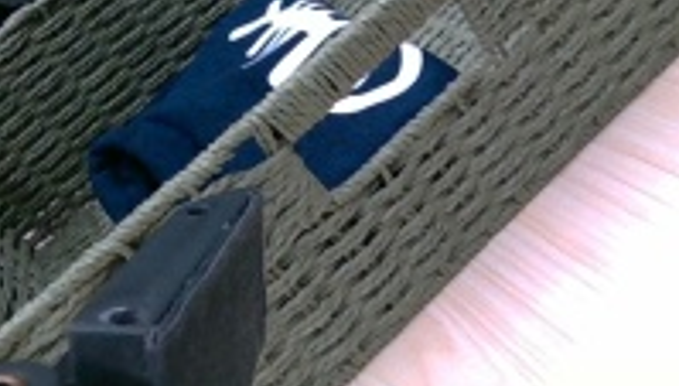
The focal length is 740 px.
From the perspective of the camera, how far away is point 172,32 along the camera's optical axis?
0.48 metres

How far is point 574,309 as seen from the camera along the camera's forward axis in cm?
27.7

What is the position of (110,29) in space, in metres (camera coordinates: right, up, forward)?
(-0.135, 0.098, 0.460)

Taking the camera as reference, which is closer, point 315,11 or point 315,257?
point 315,257

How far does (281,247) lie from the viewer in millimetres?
267

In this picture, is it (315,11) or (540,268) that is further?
(315,11)

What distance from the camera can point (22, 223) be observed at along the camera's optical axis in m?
0.48

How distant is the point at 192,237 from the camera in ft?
0.24

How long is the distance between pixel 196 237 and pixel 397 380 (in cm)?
23.8

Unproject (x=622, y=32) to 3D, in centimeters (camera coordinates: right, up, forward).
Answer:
(12.2, 6.9, 30.6)

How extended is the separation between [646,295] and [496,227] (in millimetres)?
72

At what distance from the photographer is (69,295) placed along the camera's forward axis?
9.32 inches

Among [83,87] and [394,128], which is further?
[83,87]

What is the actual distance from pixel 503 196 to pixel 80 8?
28.1 cm

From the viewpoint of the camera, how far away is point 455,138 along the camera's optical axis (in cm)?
28.5

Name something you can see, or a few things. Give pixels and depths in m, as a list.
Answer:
- cloth (216, 97): 0.378 m

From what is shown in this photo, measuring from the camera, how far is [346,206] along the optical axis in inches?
10.80

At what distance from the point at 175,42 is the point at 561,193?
27.6 centimetres
